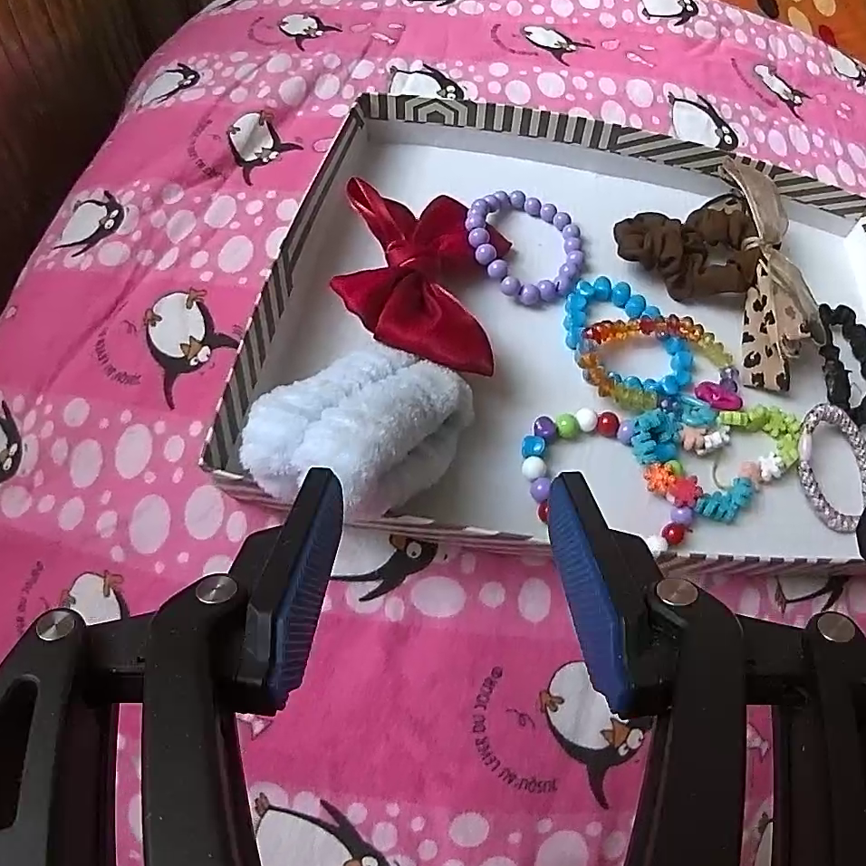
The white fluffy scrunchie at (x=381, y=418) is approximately 0.050 meters in width.
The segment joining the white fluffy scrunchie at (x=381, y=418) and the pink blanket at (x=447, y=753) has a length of 0.122 meters.
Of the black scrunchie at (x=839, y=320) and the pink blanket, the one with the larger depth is the black scrunchie.
